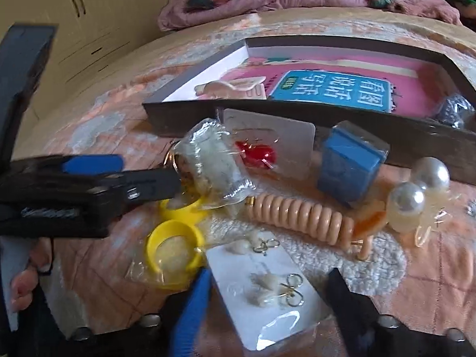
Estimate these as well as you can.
Measure the width of the small blue box at pixel (x=354, y=155) from the image. [millimetres] -> 30mm
